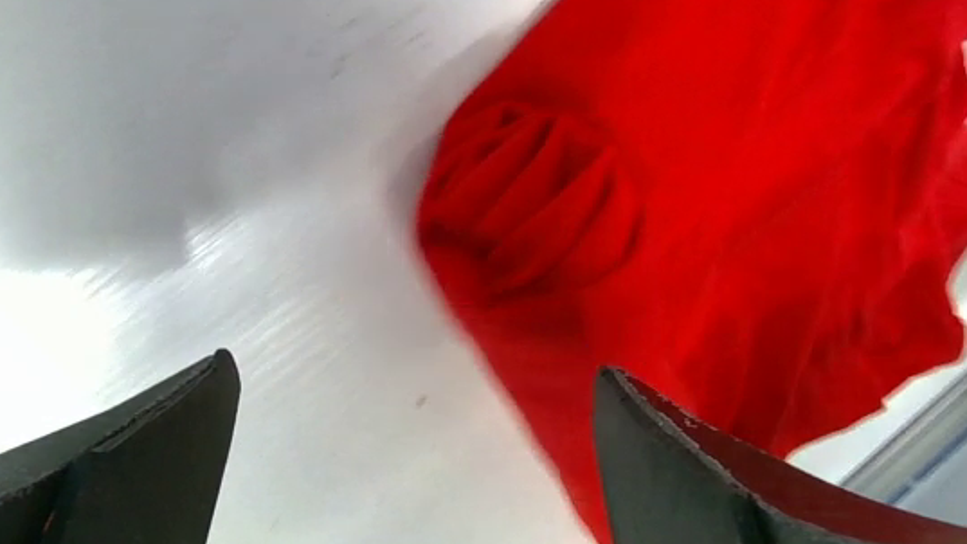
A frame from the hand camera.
Question: Find the depth of the red cloth at (719, 186). Answer in cm. Leave out the unit.
Answer: 22.7

Question: Would the gripper have to move left or right to meet the red cloth at (719, 186)?
Answer: right

